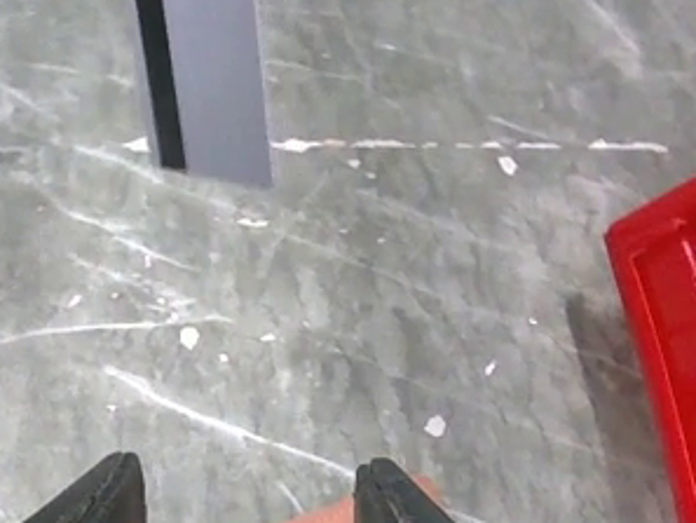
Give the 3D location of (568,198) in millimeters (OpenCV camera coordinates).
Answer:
(84, -23, 368)

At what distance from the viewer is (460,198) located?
366 millimetres

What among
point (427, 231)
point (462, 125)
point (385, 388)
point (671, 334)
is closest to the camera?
point (671, 334)

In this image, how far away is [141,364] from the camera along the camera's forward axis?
33.0 cm

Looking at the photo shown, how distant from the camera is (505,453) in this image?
319 millimetres

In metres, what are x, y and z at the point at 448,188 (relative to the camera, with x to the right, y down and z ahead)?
(0.039, -0.027, 0.369)

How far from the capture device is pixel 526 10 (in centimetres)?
41.0

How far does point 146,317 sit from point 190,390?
0.034m

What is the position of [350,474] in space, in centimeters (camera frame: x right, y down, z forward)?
(0.1, 7.4, 31.4)

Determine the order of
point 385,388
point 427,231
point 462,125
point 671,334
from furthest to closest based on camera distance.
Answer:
1. point 462,125
2. point 427,231
3. point 385,388
4. point 671,334

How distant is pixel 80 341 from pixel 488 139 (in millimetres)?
178

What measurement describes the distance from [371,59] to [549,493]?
0.192 m

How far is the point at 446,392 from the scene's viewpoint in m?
0.329

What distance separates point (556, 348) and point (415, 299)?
5.4 cm

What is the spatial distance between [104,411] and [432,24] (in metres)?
0.213

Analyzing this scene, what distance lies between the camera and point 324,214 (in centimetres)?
36.1

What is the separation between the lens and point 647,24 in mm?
408

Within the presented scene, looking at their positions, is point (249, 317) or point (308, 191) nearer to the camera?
point (249, 317)

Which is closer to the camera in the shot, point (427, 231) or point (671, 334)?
point (671, 334)

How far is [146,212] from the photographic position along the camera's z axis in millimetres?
360

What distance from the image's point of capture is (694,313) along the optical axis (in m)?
0.298

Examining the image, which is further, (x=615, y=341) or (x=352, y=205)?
(x=352, y=205)

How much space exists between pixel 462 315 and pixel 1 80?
21.6 cm
